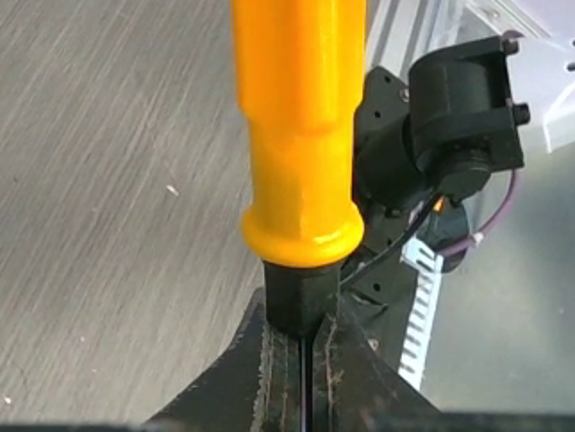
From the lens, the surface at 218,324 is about 17.3 in away.
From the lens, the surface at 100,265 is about 16.2 in away.
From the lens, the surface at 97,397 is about 15.2 in away.
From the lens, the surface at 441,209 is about 23.0 in away.
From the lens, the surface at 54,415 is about 14.6 in away.
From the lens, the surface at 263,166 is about 4.0 in away.
